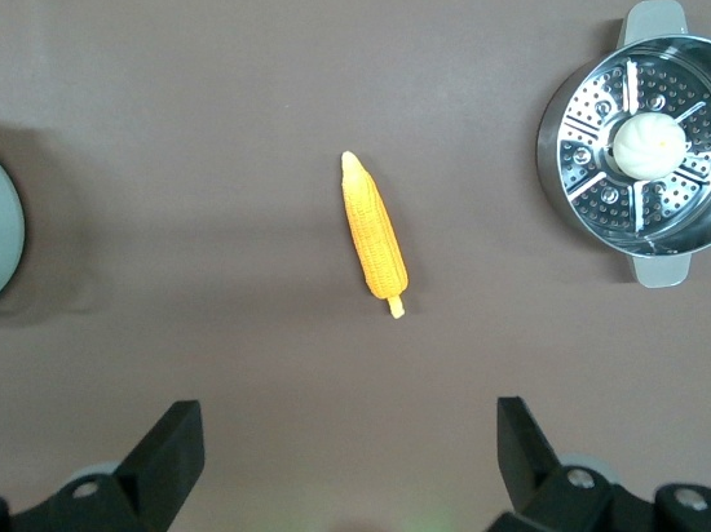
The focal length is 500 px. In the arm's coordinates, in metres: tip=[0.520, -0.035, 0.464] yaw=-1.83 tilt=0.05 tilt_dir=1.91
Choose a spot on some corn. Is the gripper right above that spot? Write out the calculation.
Corn: at (374, 238)
Where the gripper would land: (385, 224)
Offset right in the picture ≈ -0.013 m
Offset up in the picture ≈ -0.016 m
Picture right, in the arm's axes = (cos(yaw), sin(yaw)) = (cos(-1.83), sin(-1.83)) = (-0.256, -0.967)
Picture up, in the arm's axes = (-sin(yaw), cos(yaw)) = (0.967, -0.256)
Move = offset right * picture right + offset up * picture up = -0.013 * (-0.256, -0.967) + (-0.016) * (0.967, -0.256) = (-0.012, 0.017) m
Target = tip + move = (0.520, -0.035) + (-0.012, 0.017) = (0.508, -0.018) m
Distance to move = sqrt((-0.012)^2 + 0.017^2) = 0.021 m
Lined up (within 0.02 m)? 0.021 >= 0.02, so no
